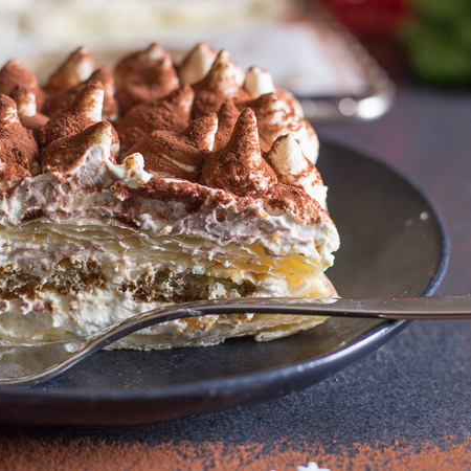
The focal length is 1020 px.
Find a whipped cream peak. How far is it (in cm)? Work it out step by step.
Pixel: (4, 149)
Opposite edges: (2, 191), (7, 96)
Span in the image = sqrt((7 - 2)^2 + (191 - 96)^2) = 95 px
Actual span ≈ 2.0 cm
Depth = focal length * actual span / span in the image = 1020 * 2.0 / 95 = 21.5 cm
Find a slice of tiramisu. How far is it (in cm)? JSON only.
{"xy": [141, 208], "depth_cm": 21.6}
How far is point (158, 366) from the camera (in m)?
0.22
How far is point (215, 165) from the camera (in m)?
0.22
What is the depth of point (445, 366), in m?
0.24
